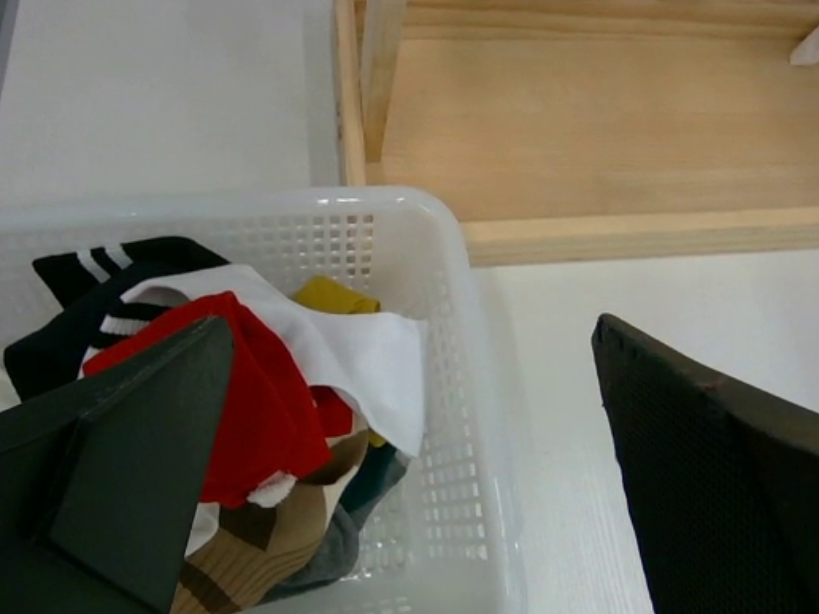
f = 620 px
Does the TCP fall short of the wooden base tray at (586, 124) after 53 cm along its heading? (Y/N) N.
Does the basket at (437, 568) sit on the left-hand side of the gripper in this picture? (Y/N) N.
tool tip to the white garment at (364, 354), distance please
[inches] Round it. Around 9 in.
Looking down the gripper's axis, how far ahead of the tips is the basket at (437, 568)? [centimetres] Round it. Around 1 cm.
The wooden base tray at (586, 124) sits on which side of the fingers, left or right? Right.
